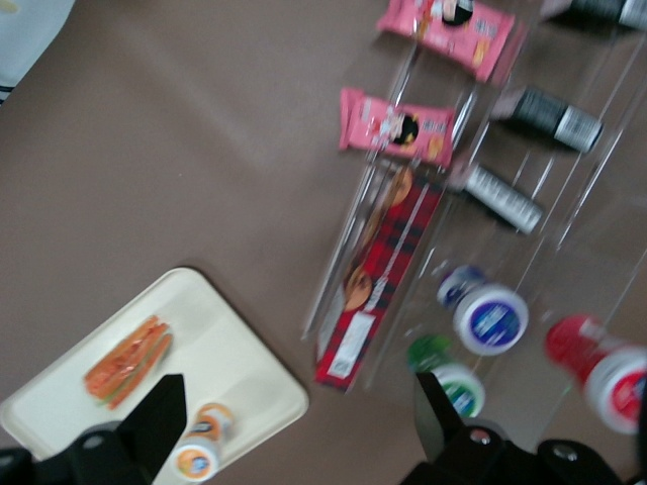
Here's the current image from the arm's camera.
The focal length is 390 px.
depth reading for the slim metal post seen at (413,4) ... Not in view
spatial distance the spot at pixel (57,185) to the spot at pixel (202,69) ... 233 millimeters
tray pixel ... (217,333)
